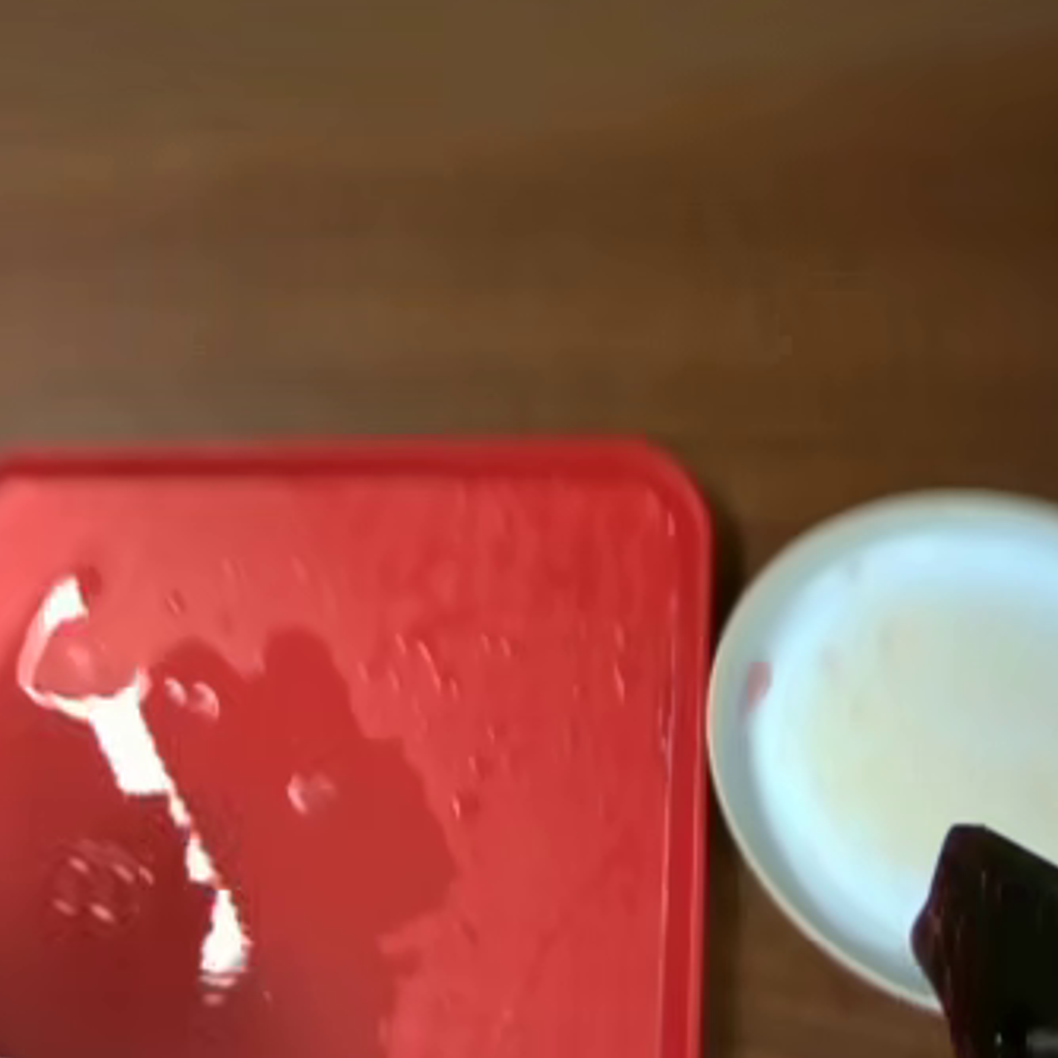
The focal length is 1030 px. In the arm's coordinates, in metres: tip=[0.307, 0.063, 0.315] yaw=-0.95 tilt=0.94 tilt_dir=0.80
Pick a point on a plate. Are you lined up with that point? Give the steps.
Plate: pixel (1002, 717)
Going straight down, the gripper lands at: (643, 997)
Error right in the image ≈ 0.140 m
Error up in the image ≈ 0.093 m
Image right, in the arm's axes = (cos(yaw), sin(yaw)) = (cos(-0.95), sin(-0.95)) = (0.582, -0.813)
Image up, in the arm's axes = (-sin(yaw), cos(yaw)) = (0.813, 0.582)
Move = error right · image right + error up · image up = 0.140 · (0.582, -0.813) + 0.093 · (0.813, 0.582) = (0.157, -0.060) m
Target = tip + move = (0.307, 0.063) + (0.157, -0.060) = (0.464, 0.003) m
Length of the move = √(0.157² + (-0.060)²) = 0.168 m
Lined up (within 0.02 m)? 0.168 ≥ 0.02, so no
